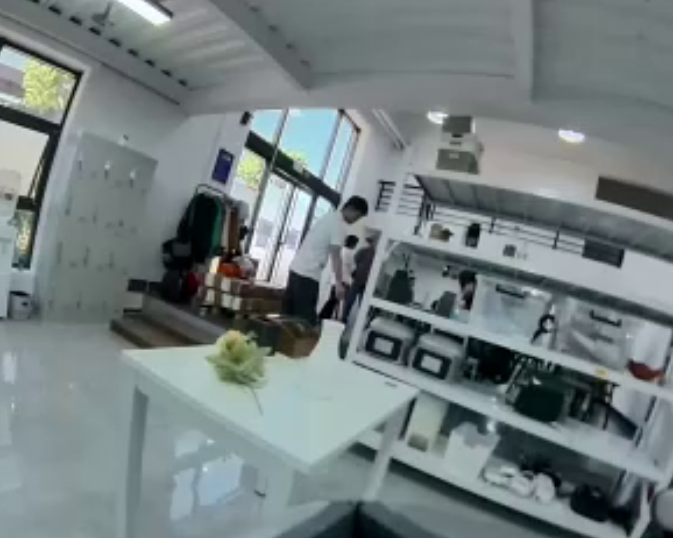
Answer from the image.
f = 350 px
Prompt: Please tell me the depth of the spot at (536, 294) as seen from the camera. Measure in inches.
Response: Close to 67.3 inches.

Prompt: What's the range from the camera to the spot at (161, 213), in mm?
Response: About 4243 millimetres.

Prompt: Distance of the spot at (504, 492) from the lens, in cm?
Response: I'd say 155.0 centimetres.

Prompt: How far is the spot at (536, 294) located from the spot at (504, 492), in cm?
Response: That's roughly 110.0 centimetres.

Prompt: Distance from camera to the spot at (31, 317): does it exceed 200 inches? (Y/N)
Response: N

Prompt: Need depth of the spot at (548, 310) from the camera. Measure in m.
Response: Around 1.746 metres.

